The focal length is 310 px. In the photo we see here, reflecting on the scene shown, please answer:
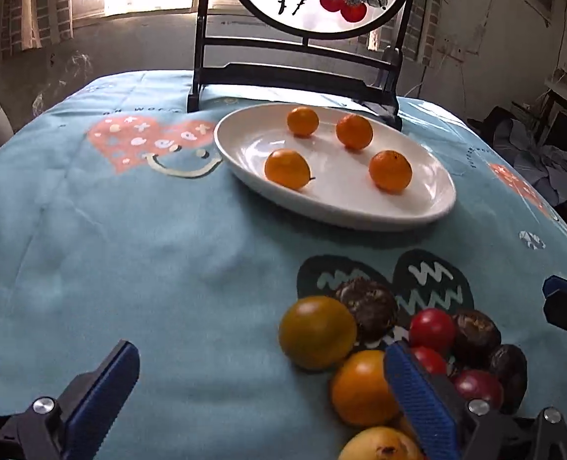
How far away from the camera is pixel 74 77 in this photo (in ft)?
2.489

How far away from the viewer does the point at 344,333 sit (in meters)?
0.140

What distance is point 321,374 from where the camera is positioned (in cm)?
14.8

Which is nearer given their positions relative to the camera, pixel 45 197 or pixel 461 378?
pixel 461 378

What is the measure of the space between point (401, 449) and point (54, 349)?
0.180m

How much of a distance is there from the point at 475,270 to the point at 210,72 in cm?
46.0

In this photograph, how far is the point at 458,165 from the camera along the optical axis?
40.8cm

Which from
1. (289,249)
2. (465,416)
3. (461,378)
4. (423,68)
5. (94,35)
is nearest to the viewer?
(465,416)

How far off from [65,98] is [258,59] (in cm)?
69.5

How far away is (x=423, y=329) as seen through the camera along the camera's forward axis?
0.160m

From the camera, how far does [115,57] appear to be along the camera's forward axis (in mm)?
850

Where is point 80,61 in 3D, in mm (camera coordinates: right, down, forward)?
(-673, -603, 751)

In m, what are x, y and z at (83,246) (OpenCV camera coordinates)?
(-0.138, 0.009, 0.178)

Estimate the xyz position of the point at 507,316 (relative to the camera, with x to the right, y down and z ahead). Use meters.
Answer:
(0.194, 0.068, 0.200)

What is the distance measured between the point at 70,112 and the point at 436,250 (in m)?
0.495

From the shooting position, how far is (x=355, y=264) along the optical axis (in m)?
0.216

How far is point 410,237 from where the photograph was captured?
0.254 m

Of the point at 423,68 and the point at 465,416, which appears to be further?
the point at 423,68

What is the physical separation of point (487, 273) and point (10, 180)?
46.3cm

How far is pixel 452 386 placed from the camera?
7.6 cm

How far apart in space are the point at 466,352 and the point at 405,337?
0.044 m

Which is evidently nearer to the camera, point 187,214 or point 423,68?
point 187,214

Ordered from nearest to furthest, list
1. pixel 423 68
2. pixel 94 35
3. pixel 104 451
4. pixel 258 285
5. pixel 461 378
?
pixel 104 451
pixel 461 378
pixel 258 285
pixel 94 35
pixel 423 68
